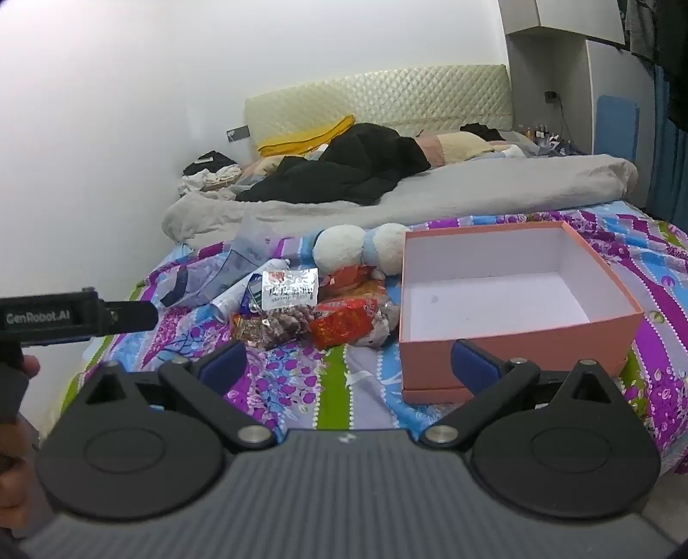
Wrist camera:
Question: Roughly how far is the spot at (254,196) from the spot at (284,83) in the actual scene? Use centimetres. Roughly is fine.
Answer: 135

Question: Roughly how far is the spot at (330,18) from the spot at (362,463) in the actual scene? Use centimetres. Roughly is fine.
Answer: 238

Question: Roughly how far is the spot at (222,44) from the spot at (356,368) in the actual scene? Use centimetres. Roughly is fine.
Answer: 238

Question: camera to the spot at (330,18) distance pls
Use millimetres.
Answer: 1698

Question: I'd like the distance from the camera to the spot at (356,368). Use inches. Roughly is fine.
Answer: 19

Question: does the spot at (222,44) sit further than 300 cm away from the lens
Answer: No

